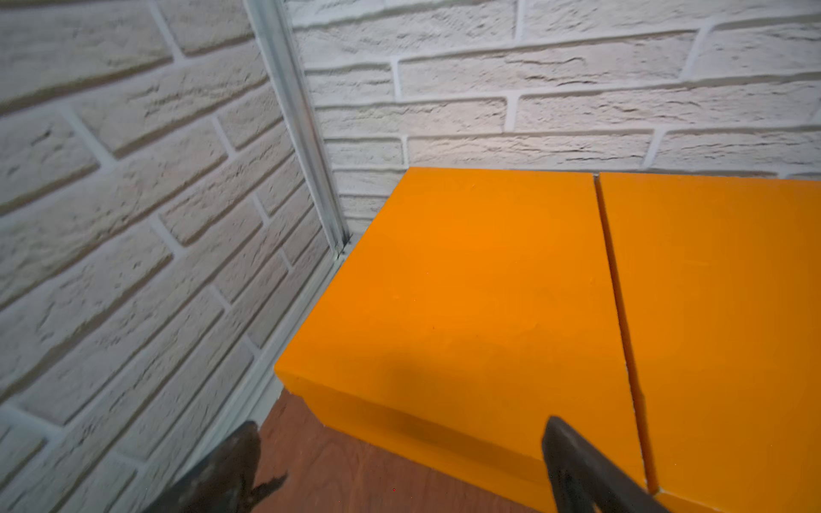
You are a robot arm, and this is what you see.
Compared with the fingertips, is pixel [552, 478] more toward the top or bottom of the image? bottom
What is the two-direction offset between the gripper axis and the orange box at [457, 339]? right 4.0 cm, then down 5.9 cm
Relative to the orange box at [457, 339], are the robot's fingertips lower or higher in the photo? lower
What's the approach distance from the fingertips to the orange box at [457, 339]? 10.9 cm
